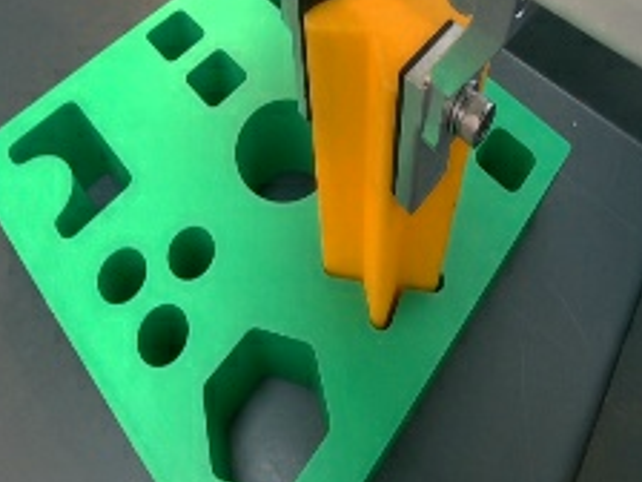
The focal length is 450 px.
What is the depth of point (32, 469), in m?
0.22
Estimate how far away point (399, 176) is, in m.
0.14
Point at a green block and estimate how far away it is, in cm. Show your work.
Pixel: (136, 196)
Edge pixels: (16, 121), (429, 381)
Apparent span = sqrt((429 - 16)**2 + (381 - 121)**2) = 488 px
Real span ~ 24.2 cm
Distance from the camera = focal length * real span / apparent span = 450 * 24.2 / 488 = 22.3 cm
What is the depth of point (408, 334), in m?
0.20
